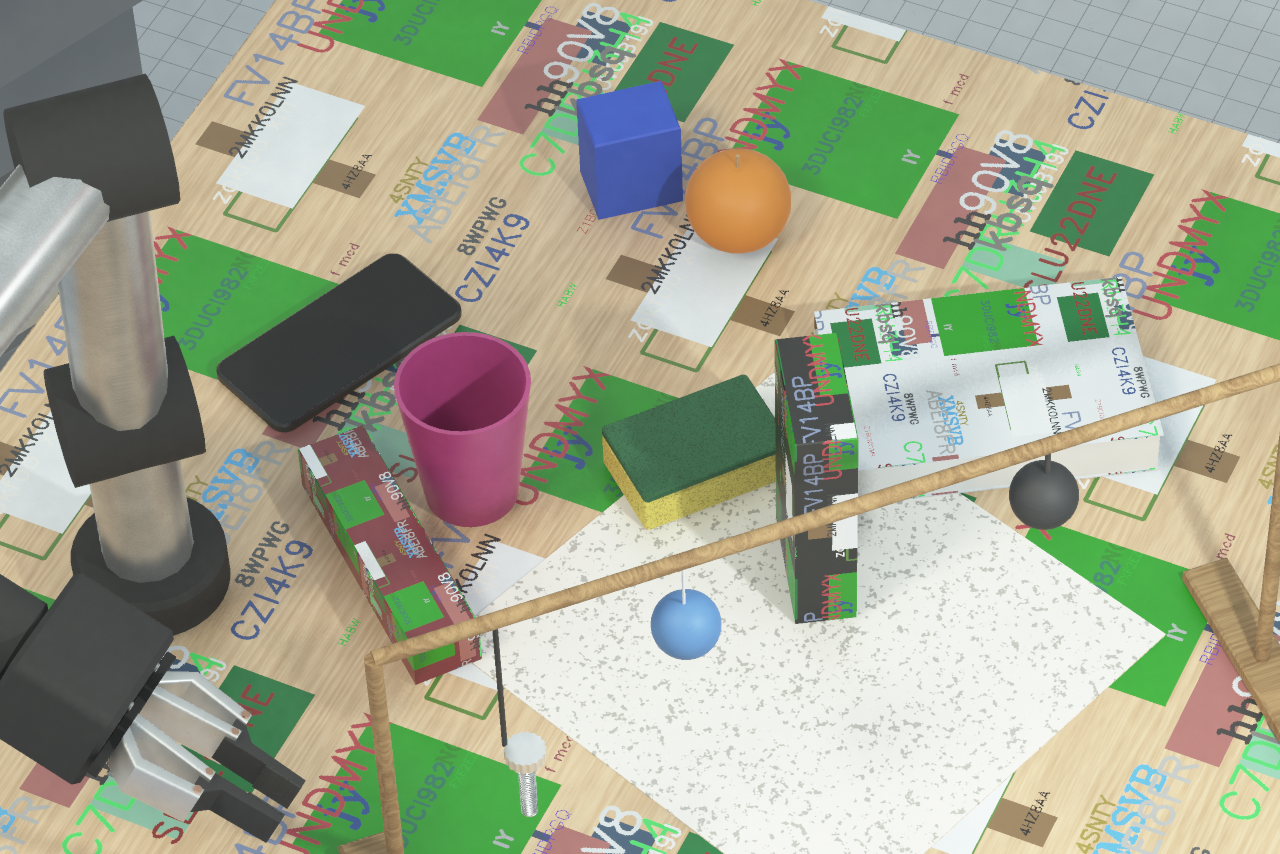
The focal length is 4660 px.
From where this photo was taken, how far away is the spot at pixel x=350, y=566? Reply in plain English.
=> Looks like 2.91 m.
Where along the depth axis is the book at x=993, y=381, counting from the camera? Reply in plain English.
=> Its depth is about 2.96 m.
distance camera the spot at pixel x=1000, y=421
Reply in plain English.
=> Approximately 2.94 m.
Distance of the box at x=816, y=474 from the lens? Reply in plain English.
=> 2.77 m.
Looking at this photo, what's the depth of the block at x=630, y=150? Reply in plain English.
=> 3.07 m, roughly.
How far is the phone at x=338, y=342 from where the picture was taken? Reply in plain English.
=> 3.04 m, roughly.
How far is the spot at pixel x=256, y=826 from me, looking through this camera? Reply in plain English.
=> It's roughly 2.46 m from the lens.
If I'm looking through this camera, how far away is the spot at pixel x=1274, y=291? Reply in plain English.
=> Somewhere near 3.05 m.
